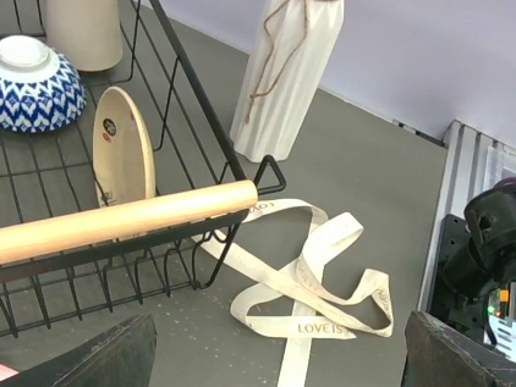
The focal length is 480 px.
Q: Is the small plate at <124, 162> closest to the left or right edge of the photo?
A: left
Q: Would shoving the small plate at <124, 162> leftward bring it closer to the middle of the picture?
A: no
